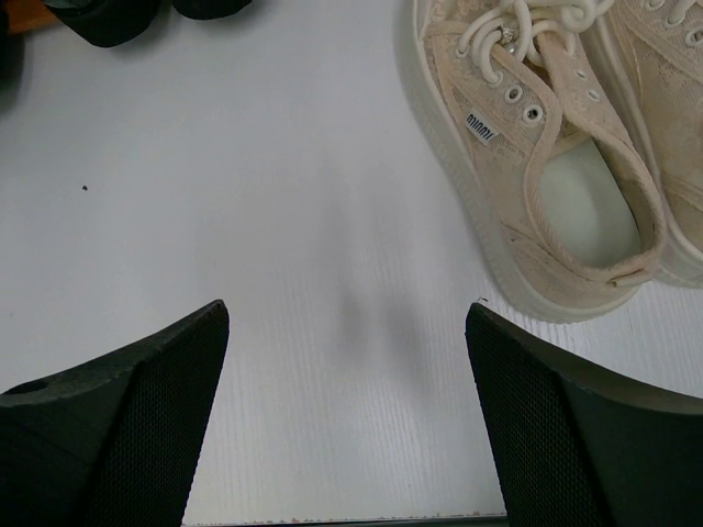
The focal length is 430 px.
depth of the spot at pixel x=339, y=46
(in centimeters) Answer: 30.5
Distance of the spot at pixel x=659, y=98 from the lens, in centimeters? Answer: 20.7
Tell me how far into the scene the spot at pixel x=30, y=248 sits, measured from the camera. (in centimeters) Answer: 34.0
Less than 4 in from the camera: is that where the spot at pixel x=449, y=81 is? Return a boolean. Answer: False
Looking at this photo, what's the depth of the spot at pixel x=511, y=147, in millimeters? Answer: 208
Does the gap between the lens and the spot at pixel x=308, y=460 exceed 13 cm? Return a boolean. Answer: True
